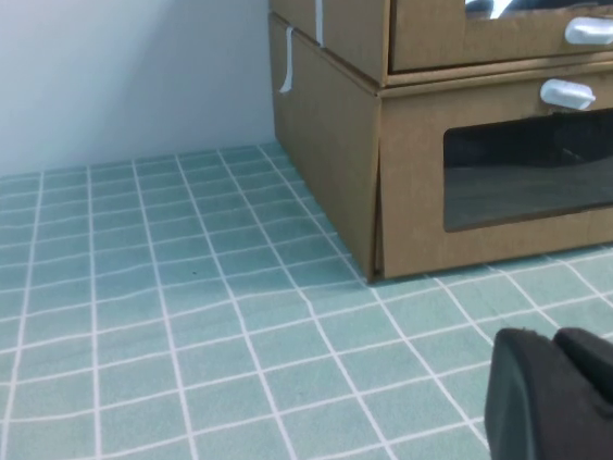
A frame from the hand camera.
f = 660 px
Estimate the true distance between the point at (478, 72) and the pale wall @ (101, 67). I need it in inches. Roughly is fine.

17 inches.

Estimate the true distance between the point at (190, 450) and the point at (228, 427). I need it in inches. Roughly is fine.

1 inch.

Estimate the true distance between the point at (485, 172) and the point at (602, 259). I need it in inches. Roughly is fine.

5 inches.

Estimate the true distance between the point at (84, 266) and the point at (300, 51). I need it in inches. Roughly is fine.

11 inches.

